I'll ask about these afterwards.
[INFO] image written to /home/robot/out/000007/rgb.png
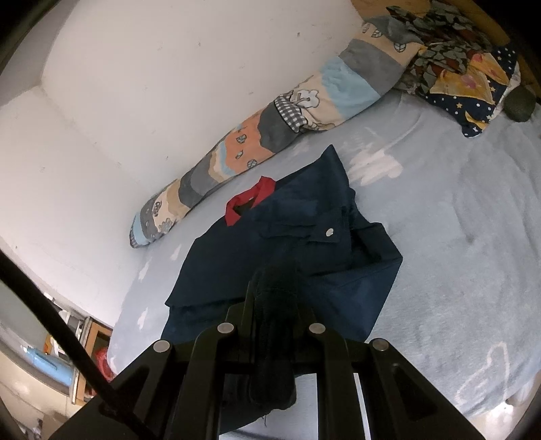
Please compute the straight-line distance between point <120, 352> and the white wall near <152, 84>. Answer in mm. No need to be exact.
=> roughly 1469 millimeters
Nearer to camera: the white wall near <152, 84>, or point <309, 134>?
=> point <309, 134>
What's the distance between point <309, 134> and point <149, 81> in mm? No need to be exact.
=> roughly 1085 millimeters
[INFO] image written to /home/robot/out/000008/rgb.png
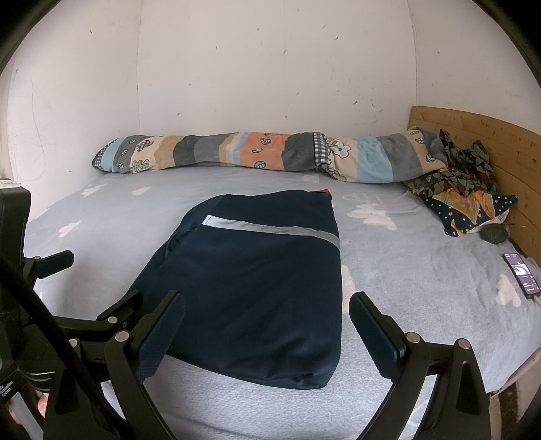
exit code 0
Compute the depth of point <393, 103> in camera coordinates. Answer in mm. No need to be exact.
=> roughly 974 millimeters
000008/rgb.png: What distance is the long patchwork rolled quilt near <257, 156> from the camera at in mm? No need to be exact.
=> roughly 752 millimeters
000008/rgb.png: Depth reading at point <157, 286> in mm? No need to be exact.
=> roughly 223 millimeters
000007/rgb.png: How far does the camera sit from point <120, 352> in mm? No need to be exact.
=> roughly 628 millimeters
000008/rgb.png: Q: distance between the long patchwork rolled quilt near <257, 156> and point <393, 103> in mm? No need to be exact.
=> roughly 1046 millimeters
